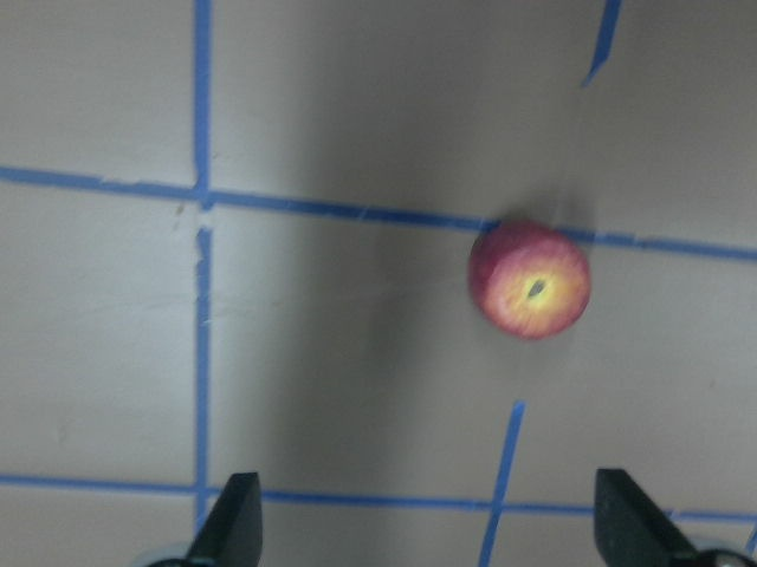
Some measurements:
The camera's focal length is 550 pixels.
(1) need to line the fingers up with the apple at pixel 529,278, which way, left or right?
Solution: Right
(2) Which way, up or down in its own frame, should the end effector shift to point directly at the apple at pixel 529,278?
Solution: Up
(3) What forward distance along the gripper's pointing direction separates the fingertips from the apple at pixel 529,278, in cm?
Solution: 22.4 centimetres
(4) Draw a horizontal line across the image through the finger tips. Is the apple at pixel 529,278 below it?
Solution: No
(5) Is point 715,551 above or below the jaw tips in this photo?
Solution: Below
